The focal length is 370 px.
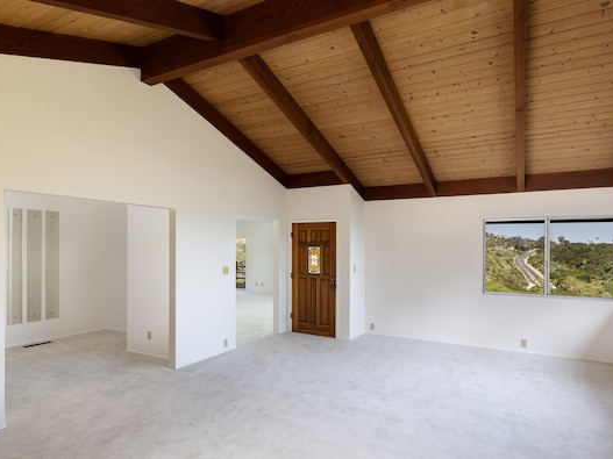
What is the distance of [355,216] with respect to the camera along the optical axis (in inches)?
252

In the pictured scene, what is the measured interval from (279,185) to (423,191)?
255cm

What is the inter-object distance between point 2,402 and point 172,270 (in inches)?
79.0

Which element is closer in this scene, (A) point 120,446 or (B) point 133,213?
(A) point 120,446

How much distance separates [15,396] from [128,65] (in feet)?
12.4

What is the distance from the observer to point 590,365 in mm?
4694

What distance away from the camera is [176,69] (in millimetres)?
4079

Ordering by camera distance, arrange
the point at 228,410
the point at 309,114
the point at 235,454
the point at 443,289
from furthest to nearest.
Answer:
the point at 443,289 → the point at 309,114 → the point at 228,410 → the point at 235,454

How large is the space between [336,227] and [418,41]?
340 centimetres

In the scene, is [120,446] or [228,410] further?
[228,410]

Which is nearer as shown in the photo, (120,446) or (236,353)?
(120,446)

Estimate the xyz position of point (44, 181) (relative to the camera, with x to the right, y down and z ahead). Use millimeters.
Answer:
(-2446, -449, 3620)

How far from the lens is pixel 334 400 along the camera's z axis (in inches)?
149

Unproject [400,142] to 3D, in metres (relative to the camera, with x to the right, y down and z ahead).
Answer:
(1.35, -1.24, 5.17)

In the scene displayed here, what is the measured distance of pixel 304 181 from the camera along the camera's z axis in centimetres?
668

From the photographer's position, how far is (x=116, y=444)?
3.08m

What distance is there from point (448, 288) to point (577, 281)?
180 centimetres

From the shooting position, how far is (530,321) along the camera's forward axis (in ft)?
17.4

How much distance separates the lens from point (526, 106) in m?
4.05

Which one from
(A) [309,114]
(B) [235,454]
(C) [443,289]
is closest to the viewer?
(B) [235,454]

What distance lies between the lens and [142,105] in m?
4.50

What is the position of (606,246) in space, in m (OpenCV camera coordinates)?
(4.26, 0.25, 4.95)

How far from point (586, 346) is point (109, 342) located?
7.23 meters
